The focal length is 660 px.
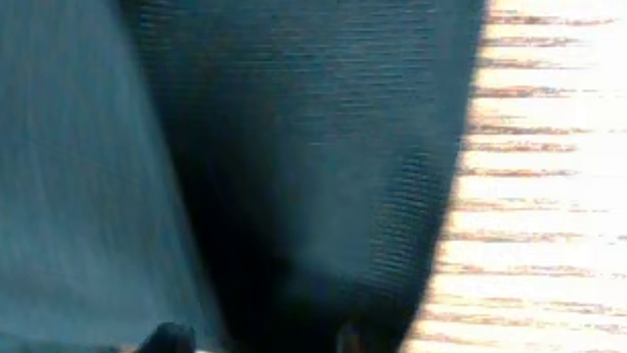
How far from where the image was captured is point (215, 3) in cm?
11.0

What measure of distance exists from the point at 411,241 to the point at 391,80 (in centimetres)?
3.6

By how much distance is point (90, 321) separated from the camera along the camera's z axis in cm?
14.8

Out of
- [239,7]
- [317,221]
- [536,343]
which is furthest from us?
[536,343]

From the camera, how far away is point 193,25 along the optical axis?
0.371 feet

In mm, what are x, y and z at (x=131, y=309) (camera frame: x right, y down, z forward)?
(-39, 28, 143)

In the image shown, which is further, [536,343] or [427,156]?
[536,343]

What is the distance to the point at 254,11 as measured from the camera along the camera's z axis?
0.110 metres

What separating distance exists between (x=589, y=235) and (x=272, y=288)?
66mm

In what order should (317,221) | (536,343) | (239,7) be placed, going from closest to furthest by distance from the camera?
(239,7)
(317,221)
(536,343)

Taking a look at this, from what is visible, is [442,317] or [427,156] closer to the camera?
[427,156]

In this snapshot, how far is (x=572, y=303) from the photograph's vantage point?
5.97 inches

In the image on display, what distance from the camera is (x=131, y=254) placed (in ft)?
0.445

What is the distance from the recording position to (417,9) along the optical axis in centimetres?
10.8

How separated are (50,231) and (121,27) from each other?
47mm

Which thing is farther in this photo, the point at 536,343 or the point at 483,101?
the point at 536,343

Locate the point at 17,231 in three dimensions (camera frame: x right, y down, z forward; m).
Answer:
(-0.062, 0.011, 0.135)

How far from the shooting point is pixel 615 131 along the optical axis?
0.127 metres

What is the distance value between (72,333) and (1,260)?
0.024 metres

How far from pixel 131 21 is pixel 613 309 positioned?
0.386 feet

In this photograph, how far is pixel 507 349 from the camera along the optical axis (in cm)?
16.3

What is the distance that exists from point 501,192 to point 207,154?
60 millimetres

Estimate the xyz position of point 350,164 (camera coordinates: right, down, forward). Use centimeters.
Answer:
(0.7, -0.3, 12.4)
